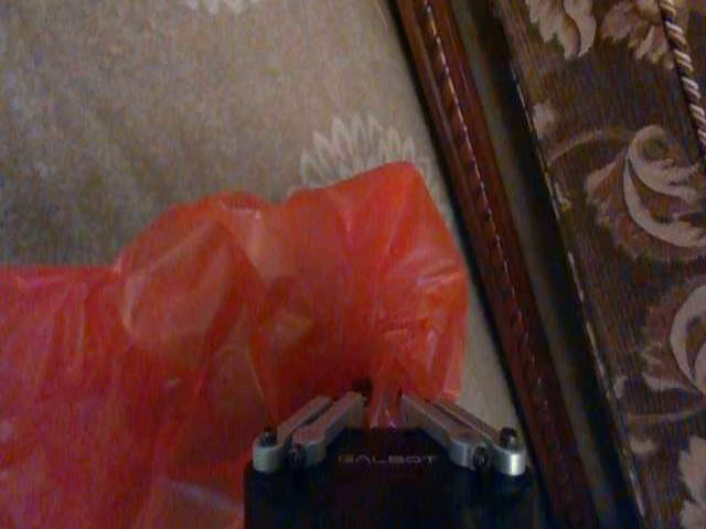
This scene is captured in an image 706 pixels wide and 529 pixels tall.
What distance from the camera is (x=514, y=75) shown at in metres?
0.48

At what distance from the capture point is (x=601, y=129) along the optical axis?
1.420ft

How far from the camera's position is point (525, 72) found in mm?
463

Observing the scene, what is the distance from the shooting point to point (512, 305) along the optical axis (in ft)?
2.27

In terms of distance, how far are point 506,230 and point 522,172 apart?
0.09m

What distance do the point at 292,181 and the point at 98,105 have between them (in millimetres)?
250

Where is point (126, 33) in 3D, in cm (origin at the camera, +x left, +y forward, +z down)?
(27.9, 43.1, -21.2)

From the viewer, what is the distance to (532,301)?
0.67m

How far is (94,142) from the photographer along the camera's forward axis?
1.319 feet

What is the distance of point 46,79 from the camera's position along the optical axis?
381 millimetres

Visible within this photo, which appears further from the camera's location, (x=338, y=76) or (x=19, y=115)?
(x=338, y=76)

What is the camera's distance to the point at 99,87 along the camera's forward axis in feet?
1.34

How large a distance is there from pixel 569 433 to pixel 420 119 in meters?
0.57

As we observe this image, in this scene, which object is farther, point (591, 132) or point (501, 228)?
point (501, 228)

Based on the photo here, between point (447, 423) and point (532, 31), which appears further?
point (532, 31)

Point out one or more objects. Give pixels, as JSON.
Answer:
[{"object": "garbage bag", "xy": [276, 319]}]

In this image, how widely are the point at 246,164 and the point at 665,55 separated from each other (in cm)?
51.1

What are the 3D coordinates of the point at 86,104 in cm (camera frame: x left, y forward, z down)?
(30.4, 40.1, -13.8)
